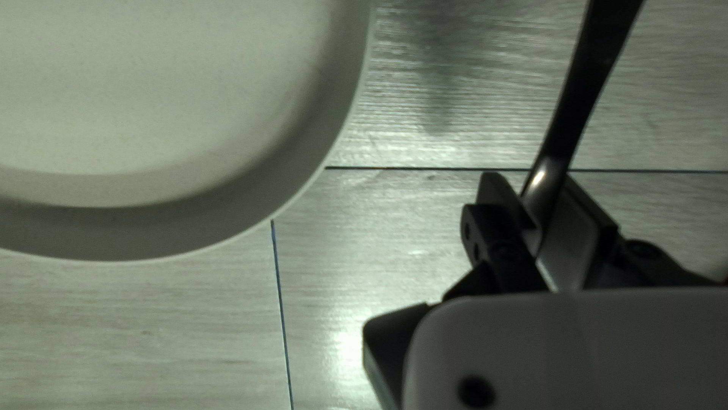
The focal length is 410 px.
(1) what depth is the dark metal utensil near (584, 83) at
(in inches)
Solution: 4.3 in.
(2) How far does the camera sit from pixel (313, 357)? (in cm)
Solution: 31.8 cm.
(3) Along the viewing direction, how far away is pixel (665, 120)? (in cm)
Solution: 20.2 cm.
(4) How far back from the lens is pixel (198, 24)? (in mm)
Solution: 159 mm.
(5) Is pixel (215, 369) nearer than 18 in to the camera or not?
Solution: Yep.
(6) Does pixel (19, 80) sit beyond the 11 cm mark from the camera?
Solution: Yep.
